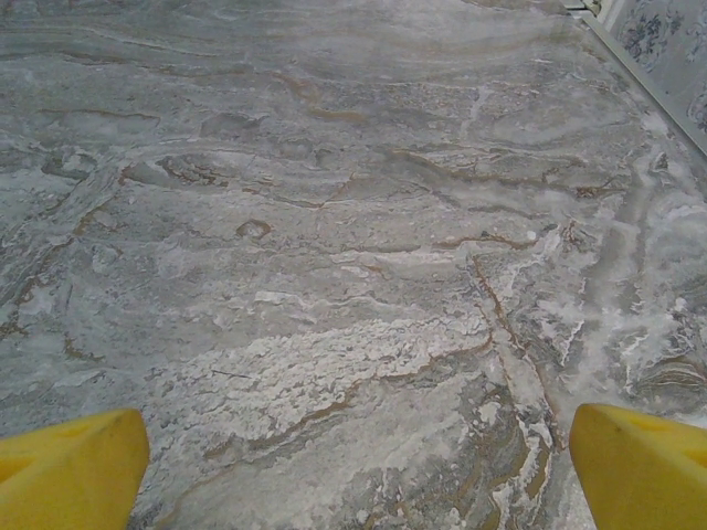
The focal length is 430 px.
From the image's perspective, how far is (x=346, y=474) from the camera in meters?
0.136

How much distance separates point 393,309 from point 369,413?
0.042 metres

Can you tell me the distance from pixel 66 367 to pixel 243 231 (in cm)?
8.4

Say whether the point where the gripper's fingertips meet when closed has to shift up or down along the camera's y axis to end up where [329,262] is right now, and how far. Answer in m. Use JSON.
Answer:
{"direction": "up", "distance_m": 0.037}

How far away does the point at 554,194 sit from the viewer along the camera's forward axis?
212 mm

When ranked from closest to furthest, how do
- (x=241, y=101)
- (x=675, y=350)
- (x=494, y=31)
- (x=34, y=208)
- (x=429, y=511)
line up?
1. (x=429, y=511)
2. (x=675, y=350)
3. (x=34, y=208)
4. (x=241, y=101)
5. (x=494, y=31)

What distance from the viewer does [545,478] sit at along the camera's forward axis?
0.448ft

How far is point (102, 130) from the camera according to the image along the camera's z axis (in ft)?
0.757

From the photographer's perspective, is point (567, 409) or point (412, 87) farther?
point (412, 87)

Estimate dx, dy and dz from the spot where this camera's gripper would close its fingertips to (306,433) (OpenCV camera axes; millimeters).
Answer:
(-17, 20, 49)

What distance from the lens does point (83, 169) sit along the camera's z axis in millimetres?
213

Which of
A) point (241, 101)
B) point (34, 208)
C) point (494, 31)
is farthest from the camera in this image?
point (494, 31)

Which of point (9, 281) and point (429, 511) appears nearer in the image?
point (429, 511)

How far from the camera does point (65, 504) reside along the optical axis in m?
0.070

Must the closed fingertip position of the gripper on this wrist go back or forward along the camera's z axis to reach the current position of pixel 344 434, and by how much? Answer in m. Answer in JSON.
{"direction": "forward", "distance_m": 0.050}

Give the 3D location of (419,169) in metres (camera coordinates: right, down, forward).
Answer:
(0.032, -0.048, 0.220)

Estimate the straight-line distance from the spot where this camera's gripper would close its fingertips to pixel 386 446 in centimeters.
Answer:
5.4

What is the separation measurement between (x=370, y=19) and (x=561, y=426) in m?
0.293

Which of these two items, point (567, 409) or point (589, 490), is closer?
point (589, 490)

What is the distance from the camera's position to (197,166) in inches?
8.53

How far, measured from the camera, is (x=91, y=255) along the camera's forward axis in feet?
0.598

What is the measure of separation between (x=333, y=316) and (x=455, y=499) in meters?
0.075

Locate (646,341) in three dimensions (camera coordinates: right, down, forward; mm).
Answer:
(113, 30, 166)

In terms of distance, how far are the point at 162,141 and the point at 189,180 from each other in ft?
0.116

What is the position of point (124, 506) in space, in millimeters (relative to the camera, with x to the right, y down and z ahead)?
(-47, 49, 87)

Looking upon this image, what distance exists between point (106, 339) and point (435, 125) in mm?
192

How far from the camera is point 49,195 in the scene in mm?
202
